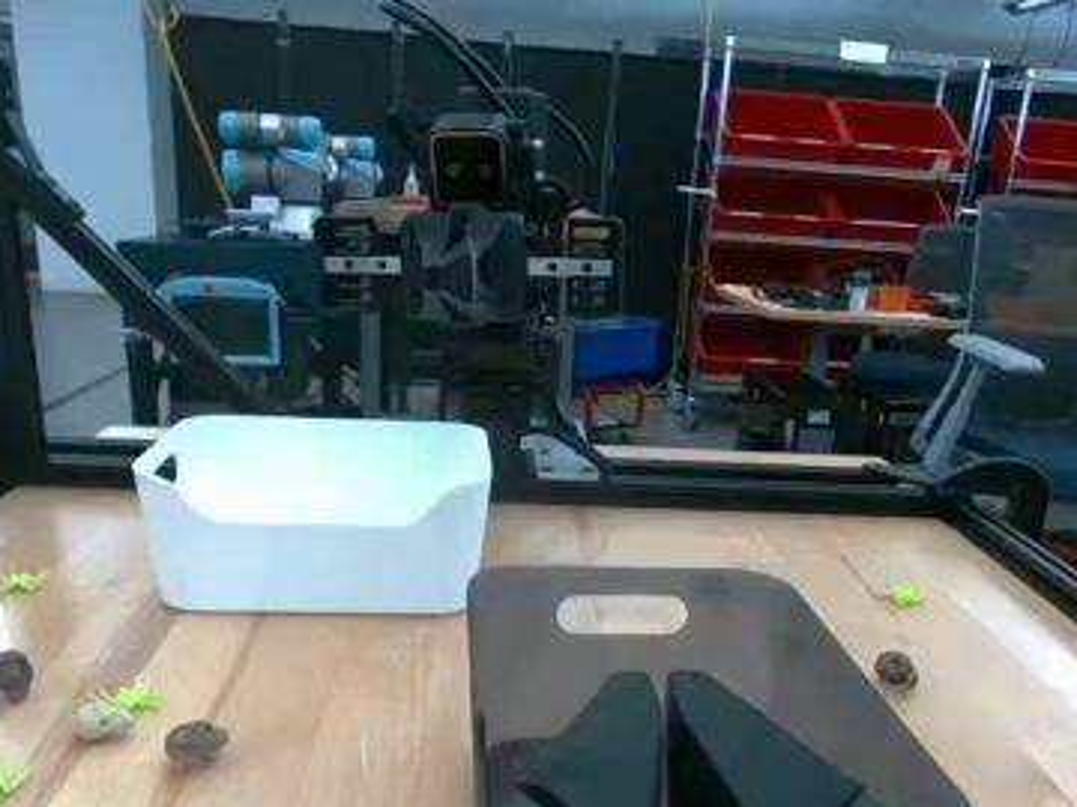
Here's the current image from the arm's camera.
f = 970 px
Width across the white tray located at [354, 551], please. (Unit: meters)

About 0.158 meters, judging by the image.

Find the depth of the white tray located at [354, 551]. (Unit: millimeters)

Roughly 449 millimeters from the viewpoint.

